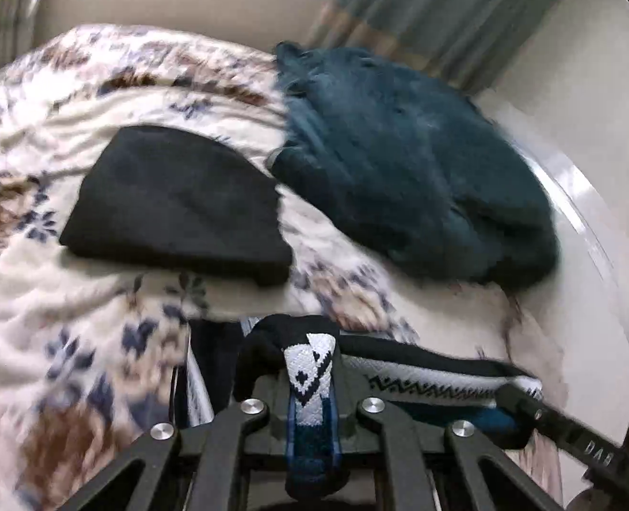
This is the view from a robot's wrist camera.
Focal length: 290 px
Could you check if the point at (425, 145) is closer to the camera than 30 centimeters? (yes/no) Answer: no
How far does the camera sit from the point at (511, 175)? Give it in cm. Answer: 48.8 centimeters
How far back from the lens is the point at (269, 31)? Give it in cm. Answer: 117.3 centimeters
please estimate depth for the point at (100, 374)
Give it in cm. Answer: 19.5 centimeters
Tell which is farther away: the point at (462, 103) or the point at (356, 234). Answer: the point at (462, 103)
